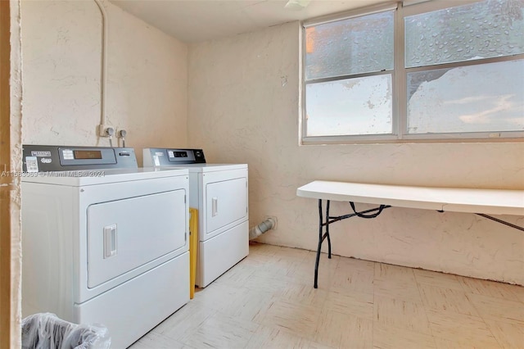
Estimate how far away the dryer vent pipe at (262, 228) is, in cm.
265.0
